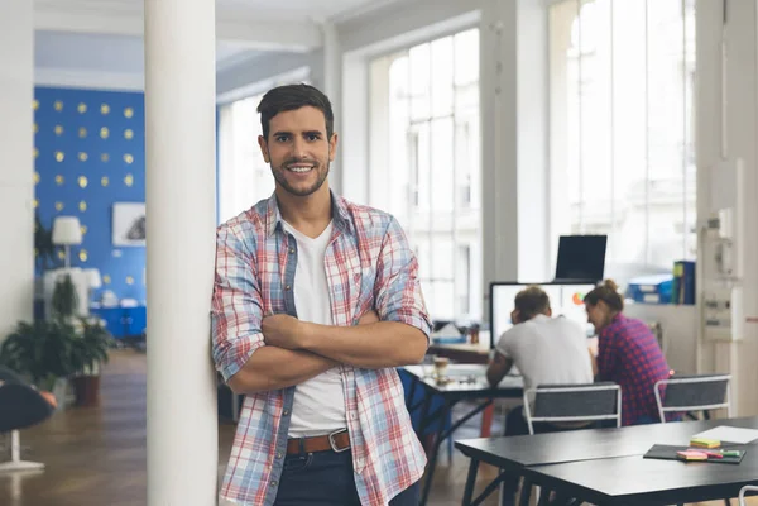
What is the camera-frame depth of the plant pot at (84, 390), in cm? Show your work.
Opposite edges: (85, 375), (85, 406)
Physical span across the line of sight ≈ 32.7 cm
Apparent span = 406 − 375 = 31 px
Focal length ≈ 1080 px
Depth = focal length × physical span / apparent span = 1080 × 32.7 / 31 = 1139.2 cm
